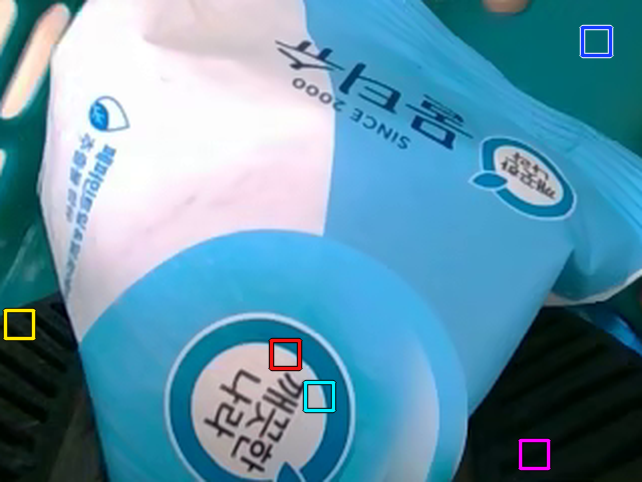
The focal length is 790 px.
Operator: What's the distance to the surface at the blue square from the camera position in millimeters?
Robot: approx. 173 mm
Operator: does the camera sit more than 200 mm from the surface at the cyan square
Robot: no
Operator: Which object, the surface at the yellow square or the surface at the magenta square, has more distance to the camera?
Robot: the surface at the yellow square
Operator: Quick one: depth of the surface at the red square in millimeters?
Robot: approx. 86 mm
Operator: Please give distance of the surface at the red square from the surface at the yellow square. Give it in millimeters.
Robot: approx. 43 mm
